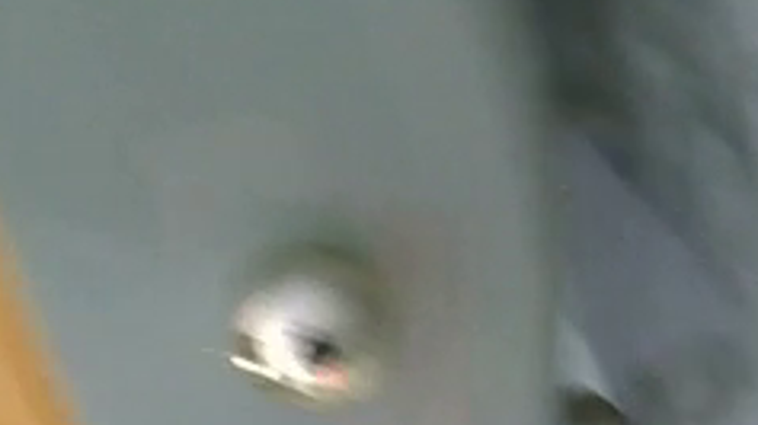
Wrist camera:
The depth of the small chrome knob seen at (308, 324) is 0.174 m.
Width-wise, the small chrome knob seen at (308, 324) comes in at 0.021 m.
